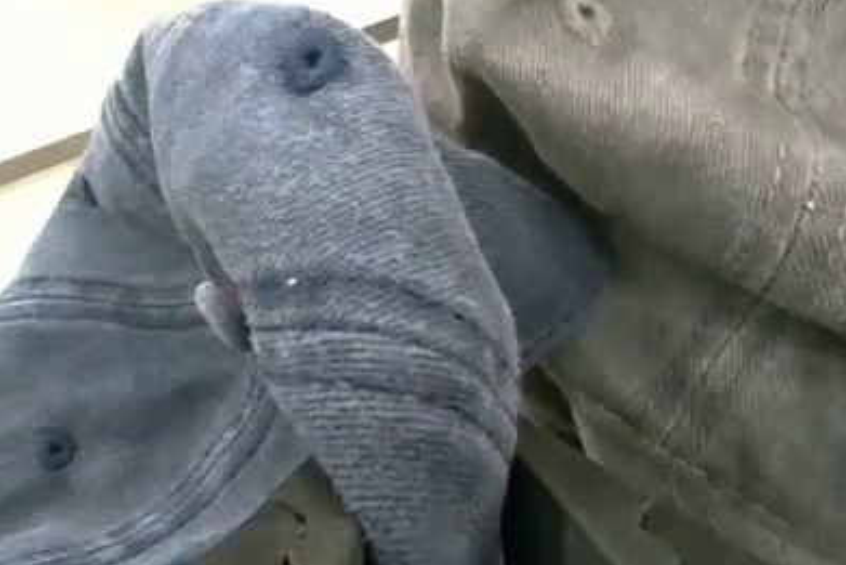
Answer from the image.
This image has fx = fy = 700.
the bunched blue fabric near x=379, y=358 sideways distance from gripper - left 0.011 m
